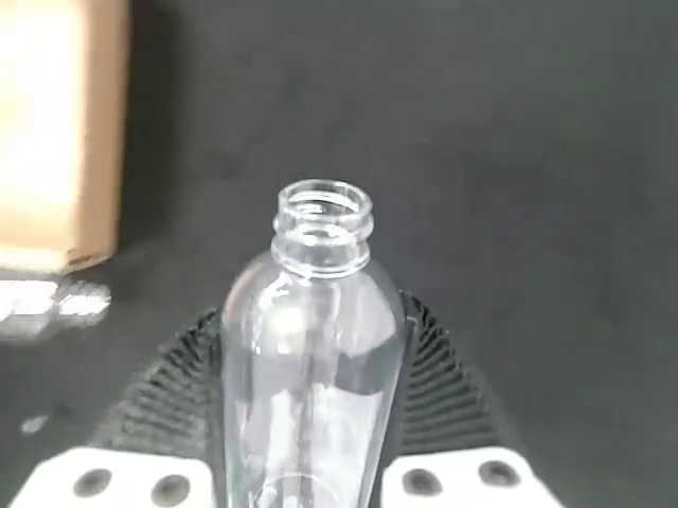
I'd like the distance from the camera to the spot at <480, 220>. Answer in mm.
268mm

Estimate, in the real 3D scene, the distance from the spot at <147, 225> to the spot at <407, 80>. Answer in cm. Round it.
16cm

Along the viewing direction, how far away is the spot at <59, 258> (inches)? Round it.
8in

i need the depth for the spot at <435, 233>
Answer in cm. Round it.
27cm

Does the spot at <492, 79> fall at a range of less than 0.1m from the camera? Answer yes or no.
no

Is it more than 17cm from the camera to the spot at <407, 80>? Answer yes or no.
yes

